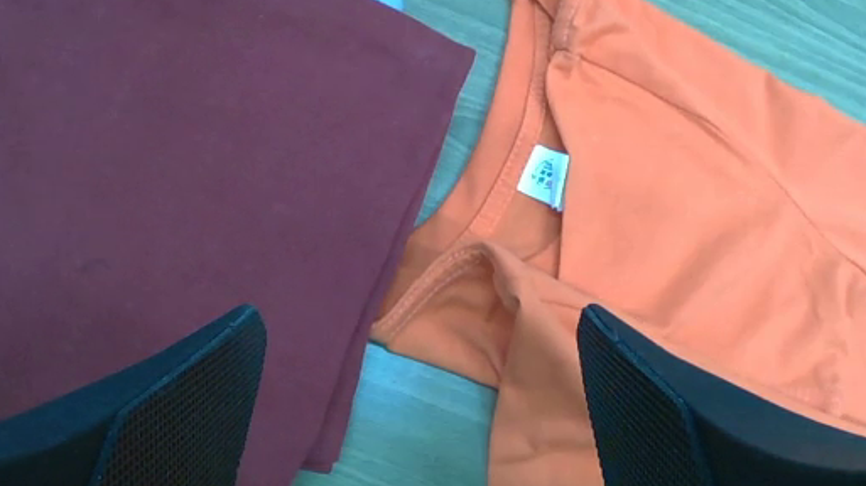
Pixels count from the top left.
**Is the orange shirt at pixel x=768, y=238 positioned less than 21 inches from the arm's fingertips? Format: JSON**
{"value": true}

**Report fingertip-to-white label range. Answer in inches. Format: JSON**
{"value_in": 7.6}

